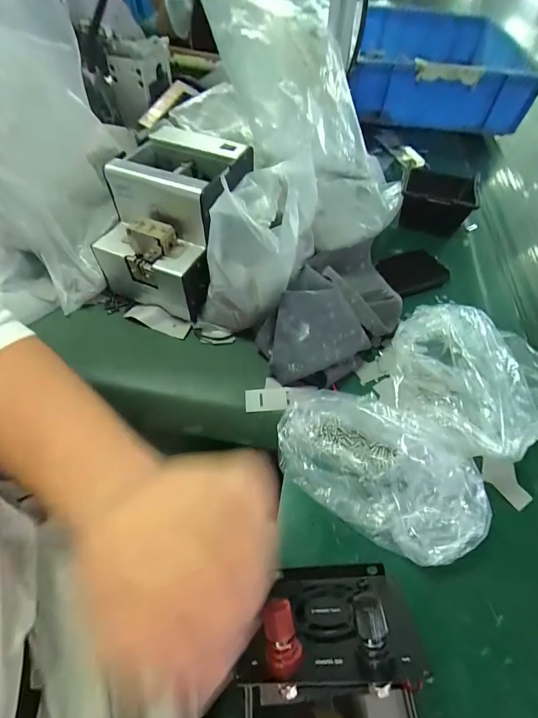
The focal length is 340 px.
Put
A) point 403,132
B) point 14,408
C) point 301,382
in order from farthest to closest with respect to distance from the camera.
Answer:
point 403,132
point 301,382
point 14,408

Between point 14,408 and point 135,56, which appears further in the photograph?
point 135,56

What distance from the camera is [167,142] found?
418mm

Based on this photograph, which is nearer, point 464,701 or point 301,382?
point 464,701

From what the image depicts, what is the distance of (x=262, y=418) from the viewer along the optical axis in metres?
0.364

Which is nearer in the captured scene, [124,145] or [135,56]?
[124,145]

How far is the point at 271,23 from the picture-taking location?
0.451 metres

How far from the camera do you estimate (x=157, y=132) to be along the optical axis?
424 mm

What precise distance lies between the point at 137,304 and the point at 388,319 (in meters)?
0.325

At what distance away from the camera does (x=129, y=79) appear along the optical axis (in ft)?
1.585

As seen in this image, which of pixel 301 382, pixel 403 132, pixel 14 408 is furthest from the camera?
pixel 403 132

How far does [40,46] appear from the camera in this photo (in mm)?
356

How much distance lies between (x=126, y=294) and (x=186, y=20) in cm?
108.9

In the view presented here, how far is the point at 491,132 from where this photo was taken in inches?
32.08

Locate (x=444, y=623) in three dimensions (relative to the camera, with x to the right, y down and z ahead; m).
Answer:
(0.138, 0.208, 0.270)

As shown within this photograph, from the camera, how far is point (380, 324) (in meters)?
0.417

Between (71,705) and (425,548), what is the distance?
279 mm

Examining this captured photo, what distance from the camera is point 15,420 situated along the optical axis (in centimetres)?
24.4

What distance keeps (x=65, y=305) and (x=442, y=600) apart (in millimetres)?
507

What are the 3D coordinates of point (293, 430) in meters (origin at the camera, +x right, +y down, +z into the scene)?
(0.025, 0.072, 0.346)

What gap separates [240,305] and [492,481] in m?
0.318

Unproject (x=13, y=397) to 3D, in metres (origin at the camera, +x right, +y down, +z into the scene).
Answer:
(-0.189, 0.028, 0.253)

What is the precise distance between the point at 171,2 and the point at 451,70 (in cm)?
105.2
